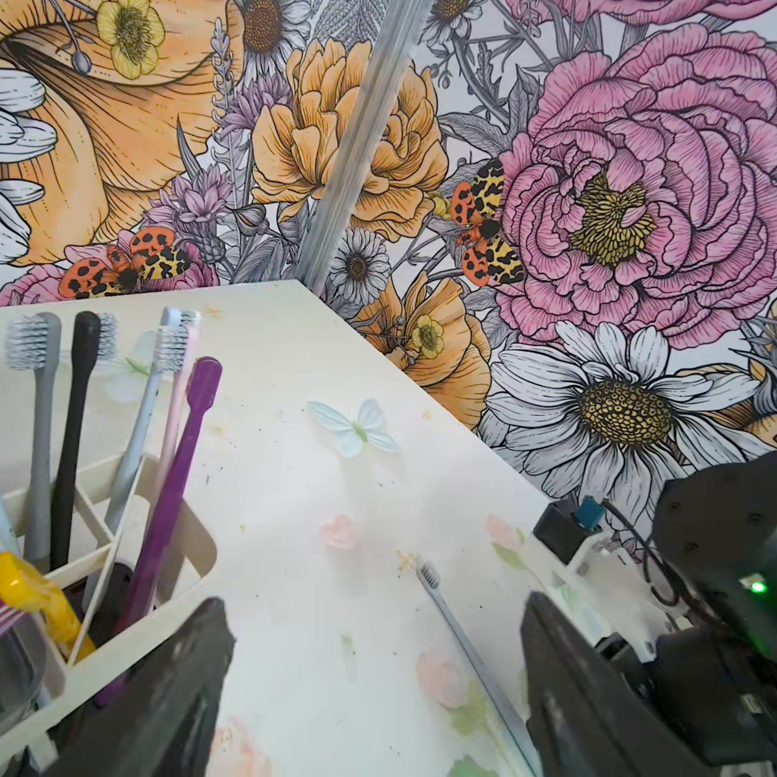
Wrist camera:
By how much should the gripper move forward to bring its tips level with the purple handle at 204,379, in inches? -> 5.0 in
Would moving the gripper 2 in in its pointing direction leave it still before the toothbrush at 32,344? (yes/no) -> Yes
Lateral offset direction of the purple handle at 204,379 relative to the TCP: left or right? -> Left
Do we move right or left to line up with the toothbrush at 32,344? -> Left
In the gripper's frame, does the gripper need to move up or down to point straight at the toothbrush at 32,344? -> Up
